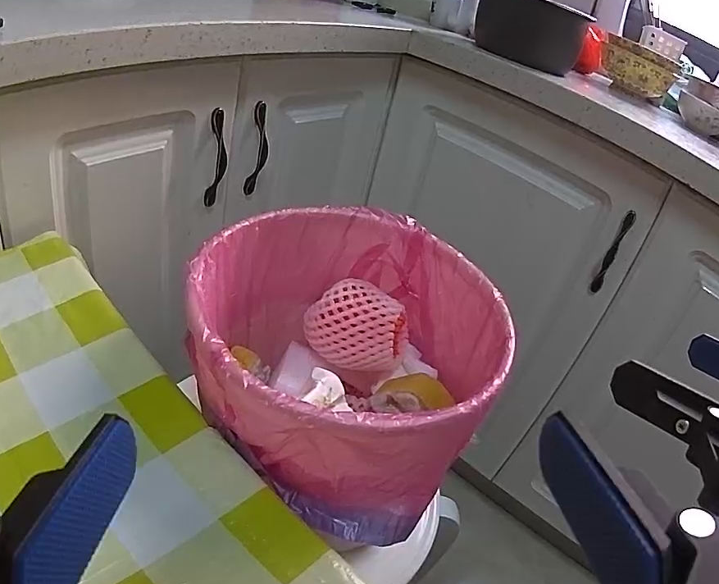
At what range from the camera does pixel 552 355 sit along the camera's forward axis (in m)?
0.748

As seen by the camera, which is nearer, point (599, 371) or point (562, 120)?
point (562, 120)

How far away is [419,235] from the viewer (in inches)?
17.28

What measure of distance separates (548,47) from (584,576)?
3.266ft

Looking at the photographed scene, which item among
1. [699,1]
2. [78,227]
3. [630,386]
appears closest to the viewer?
[630,386]

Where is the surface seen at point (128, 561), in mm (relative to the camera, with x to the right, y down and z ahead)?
(-126, 151, 231)

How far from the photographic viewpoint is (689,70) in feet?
2.838

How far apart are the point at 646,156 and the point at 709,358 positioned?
401mm

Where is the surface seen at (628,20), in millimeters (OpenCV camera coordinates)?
(646, -634, 952)

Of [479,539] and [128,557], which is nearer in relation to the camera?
[128,557]

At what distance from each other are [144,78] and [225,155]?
0.473 feet

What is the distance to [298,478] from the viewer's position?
29.8 centimetres

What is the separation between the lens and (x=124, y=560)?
230 mm

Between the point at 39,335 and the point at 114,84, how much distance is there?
0.252 meters

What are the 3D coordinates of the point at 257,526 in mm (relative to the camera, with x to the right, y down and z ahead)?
(-59, 139, 273)

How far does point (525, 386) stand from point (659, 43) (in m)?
0.696

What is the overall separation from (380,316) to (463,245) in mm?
405

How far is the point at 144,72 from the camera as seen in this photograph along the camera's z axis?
439mm

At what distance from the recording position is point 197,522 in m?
0.264

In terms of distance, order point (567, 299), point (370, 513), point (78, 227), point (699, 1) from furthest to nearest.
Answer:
point (699, 1) → point (567, 299) → point (78, 227) → point (370, 513)

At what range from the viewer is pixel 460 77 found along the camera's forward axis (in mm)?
681

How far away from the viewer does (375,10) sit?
2.699 feet

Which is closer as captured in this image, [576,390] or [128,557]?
[128,557]
